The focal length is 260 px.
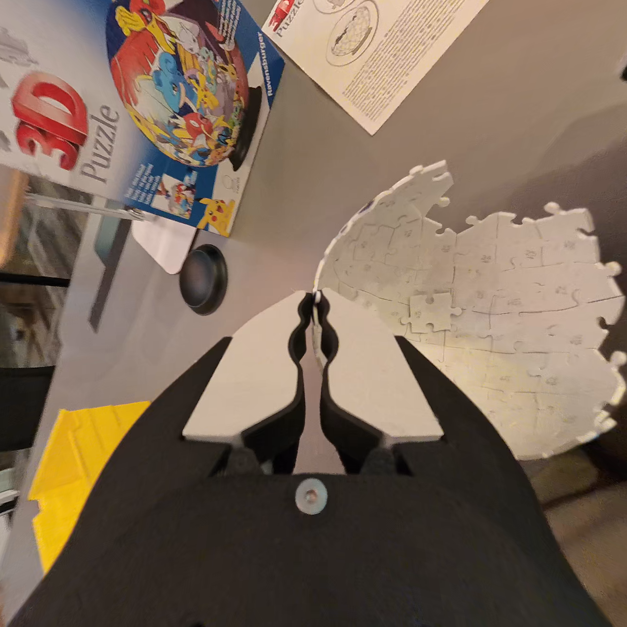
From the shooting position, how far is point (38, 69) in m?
0.159

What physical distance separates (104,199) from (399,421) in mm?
660

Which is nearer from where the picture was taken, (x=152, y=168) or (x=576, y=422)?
(x=576, y=422)

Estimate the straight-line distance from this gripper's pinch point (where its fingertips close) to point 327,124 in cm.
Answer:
19.6

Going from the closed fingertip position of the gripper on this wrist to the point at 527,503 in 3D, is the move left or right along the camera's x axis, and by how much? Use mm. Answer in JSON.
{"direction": "right", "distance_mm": 42}

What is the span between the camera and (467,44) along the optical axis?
0.609 feet

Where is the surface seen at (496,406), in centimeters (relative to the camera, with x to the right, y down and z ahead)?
(8.8, 4.5, 12.6)

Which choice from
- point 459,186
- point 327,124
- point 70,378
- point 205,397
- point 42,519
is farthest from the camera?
point 70,378

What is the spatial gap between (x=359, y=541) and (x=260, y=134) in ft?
1.124

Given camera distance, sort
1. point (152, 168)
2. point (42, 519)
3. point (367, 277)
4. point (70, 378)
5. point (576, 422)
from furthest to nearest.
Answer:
point (70, 378), point (42, 519), point (152, 168), point (367, 277), point (576, 422)

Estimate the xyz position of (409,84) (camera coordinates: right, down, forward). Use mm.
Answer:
(75, -180, 207)

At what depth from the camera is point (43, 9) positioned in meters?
0.152

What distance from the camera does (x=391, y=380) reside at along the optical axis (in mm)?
77

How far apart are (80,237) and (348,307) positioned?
3097 mm

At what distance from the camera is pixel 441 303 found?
0.156 m

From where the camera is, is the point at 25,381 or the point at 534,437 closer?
the point at 534,437

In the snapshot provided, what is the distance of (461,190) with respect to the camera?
7.33 inches

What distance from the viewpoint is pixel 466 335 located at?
5.91 inches

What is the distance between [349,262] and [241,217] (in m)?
0.213

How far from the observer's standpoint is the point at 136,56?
0.189 m

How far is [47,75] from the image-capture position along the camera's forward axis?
0.534 ft

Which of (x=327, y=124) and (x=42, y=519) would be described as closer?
(x=327, y=124)

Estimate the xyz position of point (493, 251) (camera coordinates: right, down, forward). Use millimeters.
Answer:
(95, -33, 139)

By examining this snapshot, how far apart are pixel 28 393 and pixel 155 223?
37.66 inches

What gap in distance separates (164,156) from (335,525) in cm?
28.4

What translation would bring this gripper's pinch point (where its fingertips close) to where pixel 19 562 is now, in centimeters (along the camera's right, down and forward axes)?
(-91.6, 78.6, 67.5)

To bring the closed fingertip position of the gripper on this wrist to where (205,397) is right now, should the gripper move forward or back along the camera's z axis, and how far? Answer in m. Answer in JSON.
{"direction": "back", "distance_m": 0.071}
